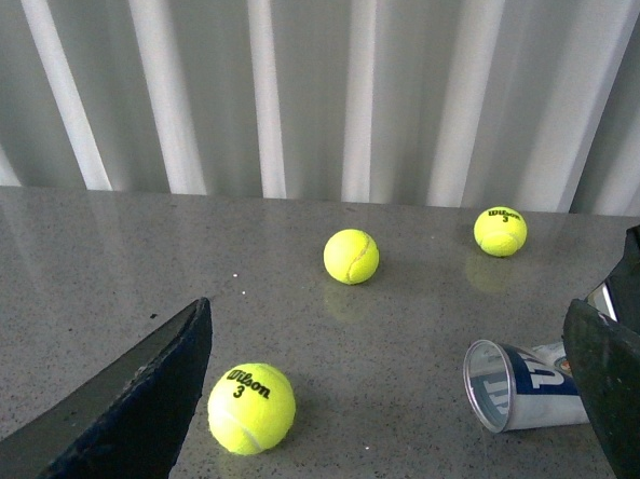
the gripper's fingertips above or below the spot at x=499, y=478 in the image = above
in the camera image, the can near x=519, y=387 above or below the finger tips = below
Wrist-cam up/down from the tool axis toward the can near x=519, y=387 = down
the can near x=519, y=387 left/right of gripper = right
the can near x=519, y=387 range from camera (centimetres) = 32.1
